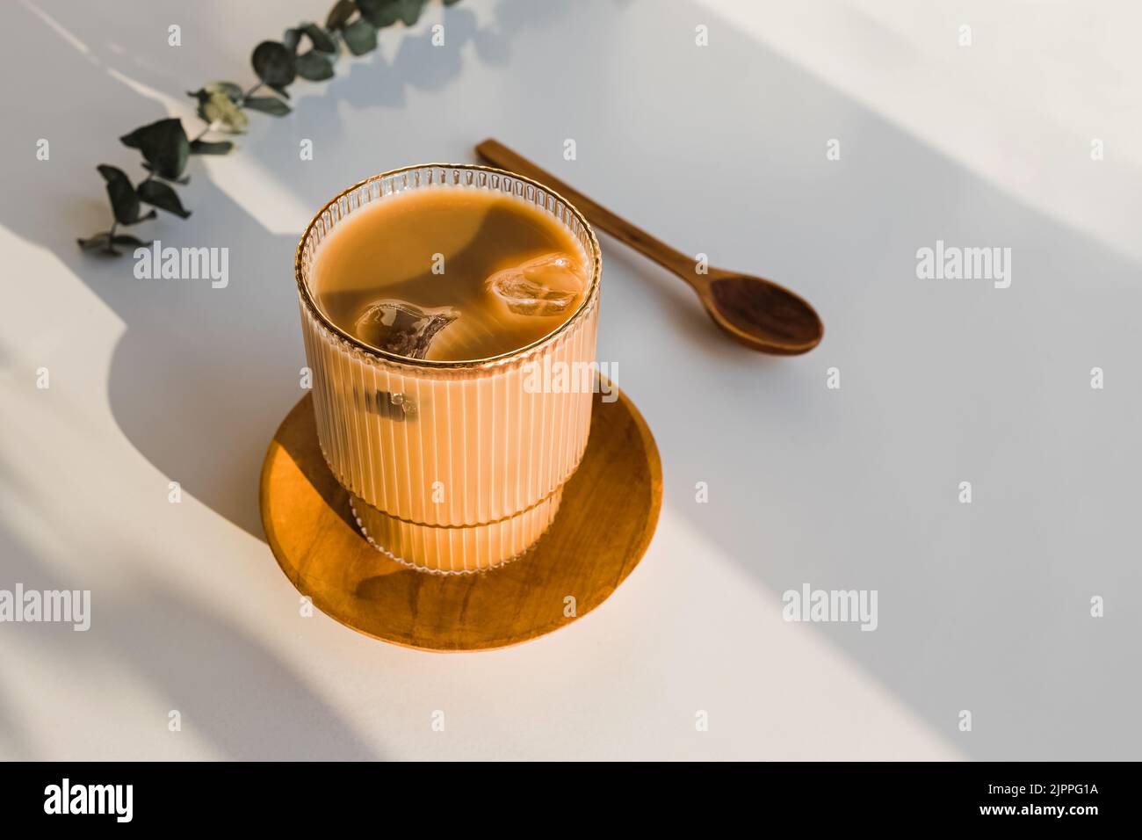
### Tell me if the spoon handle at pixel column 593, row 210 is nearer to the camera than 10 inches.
Nope

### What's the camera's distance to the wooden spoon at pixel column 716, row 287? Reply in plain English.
It's about 22.8 inches away.

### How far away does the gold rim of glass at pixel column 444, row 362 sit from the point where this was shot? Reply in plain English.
It's about 16.8 inches away.

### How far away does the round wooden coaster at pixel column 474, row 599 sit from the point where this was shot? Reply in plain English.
That's 18.9 inches.

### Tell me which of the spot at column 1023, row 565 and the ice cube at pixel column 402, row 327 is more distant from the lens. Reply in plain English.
Probably the spot at column 1023, row 565.

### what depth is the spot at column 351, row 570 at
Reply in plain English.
Somewhere near 19.1 inches.

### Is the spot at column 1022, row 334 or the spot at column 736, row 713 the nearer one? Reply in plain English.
Should be the spot at column 736, row 713.

